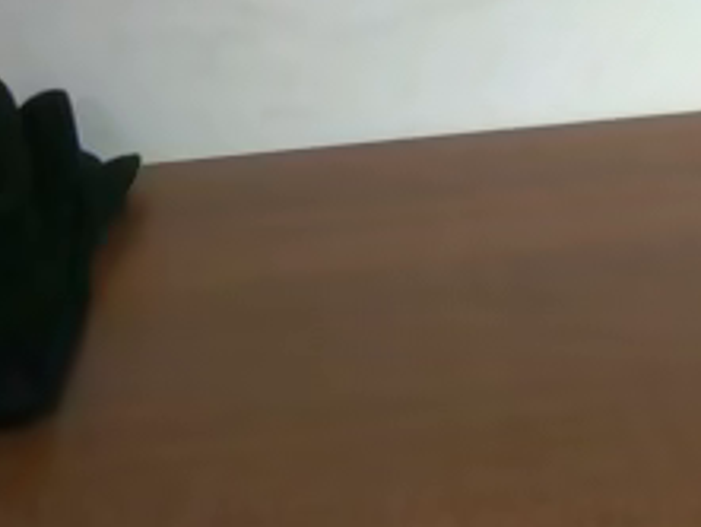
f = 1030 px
Question: I want to know how far the spot at 401,369 is from the camera.
[a] 0.43 metres [b] 0.22 metres
Answer: [a] 0.43 metres

Question: Assess if the spot at 655,515 is at a larger distance from the camera than the spot at 699,350.
[a] No [b] Yes
Answer: [a] No

Question: The spot at 394,138 is how far from the camera?
[a] 0.97 metres [b] 0.64 metres
Answer: [b] 0.64 metres

Question: Quick one: depth of the spot at 642,71?
[a] 0.61 metres [b] 1.32 metres
Answer: [a] 0.61 metres

Question: Looking at this photo, is the spot at 283,204 farther from the camera than the spot at 639,465?
[a] Yes [b] No
Answer: [a] Yes

